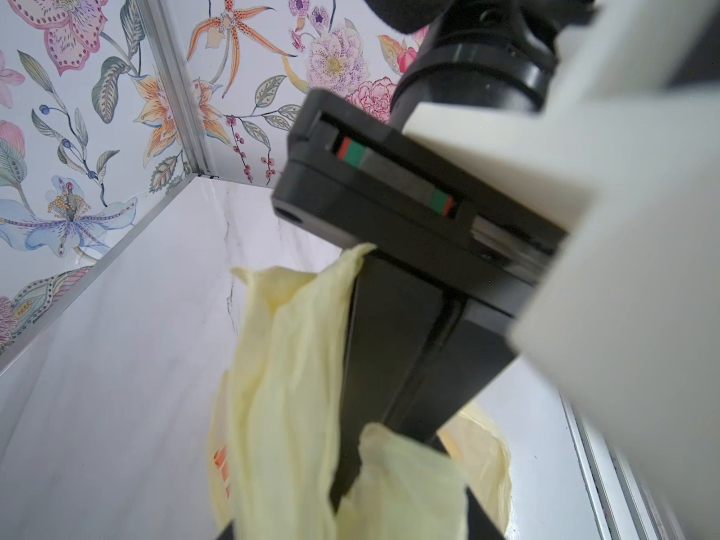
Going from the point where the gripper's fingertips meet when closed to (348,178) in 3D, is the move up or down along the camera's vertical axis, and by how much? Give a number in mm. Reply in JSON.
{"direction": "up", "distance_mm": 67}

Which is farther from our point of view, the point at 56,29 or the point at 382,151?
the point at 56,29

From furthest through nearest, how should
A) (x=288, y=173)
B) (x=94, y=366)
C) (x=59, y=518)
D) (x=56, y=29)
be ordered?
(x=56, y=29) > (x=94, y=366) > (x=59, y=518) > (x=288, y=173)

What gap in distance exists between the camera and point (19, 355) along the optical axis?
0.402m

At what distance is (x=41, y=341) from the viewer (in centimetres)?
40.5

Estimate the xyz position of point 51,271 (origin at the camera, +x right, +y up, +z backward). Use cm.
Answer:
(-47.5, -0.1, -46.7)

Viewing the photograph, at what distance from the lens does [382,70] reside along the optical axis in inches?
21.75

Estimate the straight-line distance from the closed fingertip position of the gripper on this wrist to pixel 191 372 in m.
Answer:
0.374

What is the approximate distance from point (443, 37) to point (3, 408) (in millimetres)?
547

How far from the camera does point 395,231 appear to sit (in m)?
0.065

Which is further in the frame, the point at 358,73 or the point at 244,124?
the point at 244,124

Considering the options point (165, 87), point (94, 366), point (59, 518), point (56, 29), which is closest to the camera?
point (59, 518)

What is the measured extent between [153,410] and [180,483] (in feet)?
0.293

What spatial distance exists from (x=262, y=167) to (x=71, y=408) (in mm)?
543

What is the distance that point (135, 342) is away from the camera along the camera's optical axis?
41.3cm

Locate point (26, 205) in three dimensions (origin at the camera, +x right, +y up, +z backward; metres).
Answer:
(-0.470, 0.085, -0.426)

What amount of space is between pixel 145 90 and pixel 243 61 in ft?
0.629

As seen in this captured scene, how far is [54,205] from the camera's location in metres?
0.462

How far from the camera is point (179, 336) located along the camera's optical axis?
423mm

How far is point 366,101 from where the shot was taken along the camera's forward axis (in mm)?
591

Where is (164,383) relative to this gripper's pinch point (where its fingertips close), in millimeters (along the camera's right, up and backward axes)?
(-244, -83, -284)

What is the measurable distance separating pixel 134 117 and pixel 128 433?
516 millimetres

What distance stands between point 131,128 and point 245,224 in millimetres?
262

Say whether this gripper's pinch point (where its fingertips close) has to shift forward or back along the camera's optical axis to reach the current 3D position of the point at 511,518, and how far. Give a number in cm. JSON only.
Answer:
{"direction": "forward", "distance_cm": 22.2}

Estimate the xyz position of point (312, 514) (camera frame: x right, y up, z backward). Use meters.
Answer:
(-0.010, -0.051, -0.069)

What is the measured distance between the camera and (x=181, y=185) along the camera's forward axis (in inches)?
27.00

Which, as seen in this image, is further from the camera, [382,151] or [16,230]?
[16,230]
